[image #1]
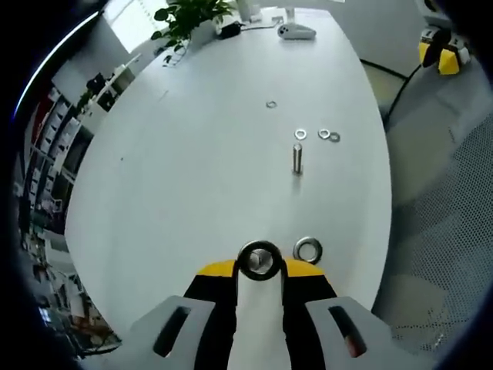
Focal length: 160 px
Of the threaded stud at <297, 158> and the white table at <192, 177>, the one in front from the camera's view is the threaded stud.
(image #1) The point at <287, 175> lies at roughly 8.8 in from the camera.
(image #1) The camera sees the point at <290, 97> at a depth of 10.9 in.
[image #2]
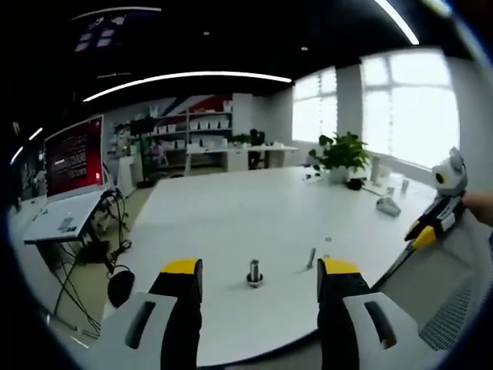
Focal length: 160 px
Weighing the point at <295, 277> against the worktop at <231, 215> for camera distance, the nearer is the point at <295, 277>.
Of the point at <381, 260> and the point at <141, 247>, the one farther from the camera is the point at <141, 247>.
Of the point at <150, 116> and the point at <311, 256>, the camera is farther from the point at <150, 116>.
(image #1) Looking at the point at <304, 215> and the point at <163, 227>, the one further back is the point at <163, 227>.
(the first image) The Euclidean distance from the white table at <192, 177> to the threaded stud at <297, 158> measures 6.7 in.
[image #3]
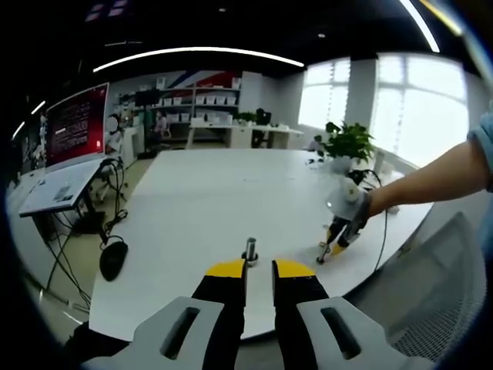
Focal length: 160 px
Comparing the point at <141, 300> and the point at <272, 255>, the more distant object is the point at <272, 255>.
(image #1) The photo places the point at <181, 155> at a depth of 11.0 in.
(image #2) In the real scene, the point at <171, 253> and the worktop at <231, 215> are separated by 11.1 in, point to point.
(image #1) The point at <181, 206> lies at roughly 9.6 in from the camera.
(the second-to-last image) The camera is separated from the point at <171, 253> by 15.7 in.
